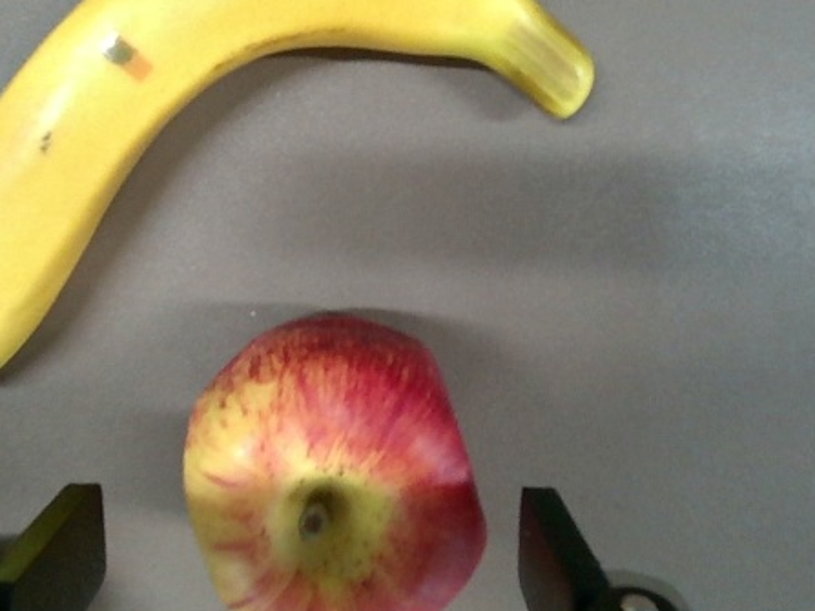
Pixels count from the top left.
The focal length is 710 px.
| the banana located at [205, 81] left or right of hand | left |
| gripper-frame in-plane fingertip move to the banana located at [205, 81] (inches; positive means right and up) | -1.0, 4.1 |
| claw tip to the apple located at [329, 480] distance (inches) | 1.1 |
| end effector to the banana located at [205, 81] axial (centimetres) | 1.1 |
